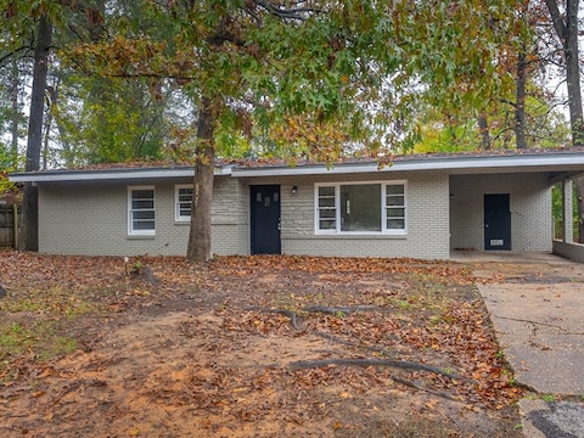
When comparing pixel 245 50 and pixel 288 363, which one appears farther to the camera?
pixel 245 50

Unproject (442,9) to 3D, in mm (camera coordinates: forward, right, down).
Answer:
(4363, 1394, -1947)

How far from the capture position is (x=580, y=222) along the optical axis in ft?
38.9

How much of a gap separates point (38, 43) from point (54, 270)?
8315 millimetres

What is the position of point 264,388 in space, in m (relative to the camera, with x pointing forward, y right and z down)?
(3.57, -0.20, 1.26)

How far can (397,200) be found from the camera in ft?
42.2

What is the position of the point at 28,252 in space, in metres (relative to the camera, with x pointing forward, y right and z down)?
(15.60, -8.36, 1.06)

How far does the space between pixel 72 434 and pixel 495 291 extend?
6347 millimetres

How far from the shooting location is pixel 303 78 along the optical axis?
15.0 feet

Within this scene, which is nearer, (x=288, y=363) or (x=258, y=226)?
(x=288, y=363)

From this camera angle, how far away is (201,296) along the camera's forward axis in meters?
6.95

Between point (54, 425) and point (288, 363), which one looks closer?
point (54, 425)

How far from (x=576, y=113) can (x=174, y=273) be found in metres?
15.5

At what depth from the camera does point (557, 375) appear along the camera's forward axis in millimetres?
3658

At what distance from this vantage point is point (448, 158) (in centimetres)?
1155

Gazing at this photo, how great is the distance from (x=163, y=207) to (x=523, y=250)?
11814 millimetres

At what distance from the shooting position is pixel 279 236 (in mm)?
14176

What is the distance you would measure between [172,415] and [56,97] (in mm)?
22725

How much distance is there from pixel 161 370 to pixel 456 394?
231cm

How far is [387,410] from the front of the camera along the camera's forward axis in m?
3.16

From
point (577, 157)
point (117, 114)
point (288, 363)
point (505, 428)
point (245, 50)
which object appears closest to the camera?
point (505, 428)

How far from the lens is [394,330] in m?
5.12

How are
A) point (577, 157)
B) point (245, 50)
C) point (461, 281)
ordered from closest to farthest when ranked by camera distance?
point (245, 50)
point (461, 281)
point (577, 157)
